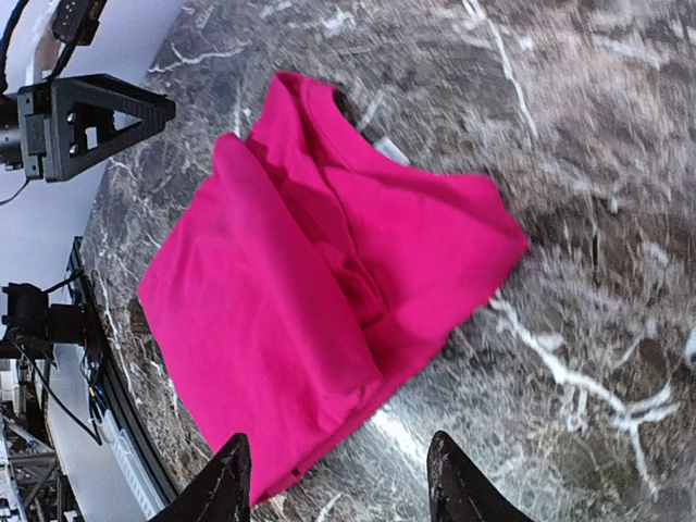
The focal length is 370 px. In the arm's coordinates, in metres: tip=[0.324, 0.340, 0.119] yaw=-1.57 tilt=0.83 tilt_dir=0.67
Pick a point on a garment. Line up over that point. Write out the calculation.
Garment: pixel (322, 265)
Where the gripper would land: (455, 389)
Error right in the picture ≈ -0.063 m
Error up in the picture ≈ 0.067 m
Picture right, in the arm's axes = (cos(yaw), sin(yaw)) = (cos(-1.57), sin(-1.57)) = (0.001, -1.000)
Picture up, in the arm's axes = (-sin(yaw), cos(yaw)) = (1.000, 0.001)
Move = error right * picture right + error up * picture up = -0.063 * (0.001, -1.000) + 0.067 * (1.000, 0.001) = (0.067, 0.063) m
New position = tip + move = (0.324, 0.340) + (0.067, 0.063) = (0.391, 0.403) m
Length of the move = sqrt(0.067^2 + 0.063^2) = 0.092 m
Lined up before the move (within 0.02 m)? 0.092 >= 0.02, so no
